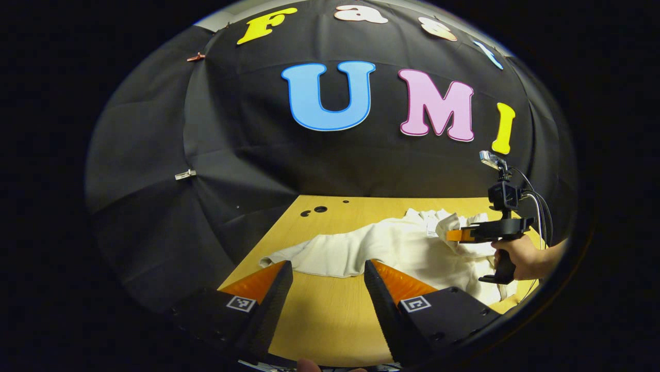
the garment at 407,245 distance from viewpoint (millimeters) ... 414
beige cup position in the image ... beige cup not visible
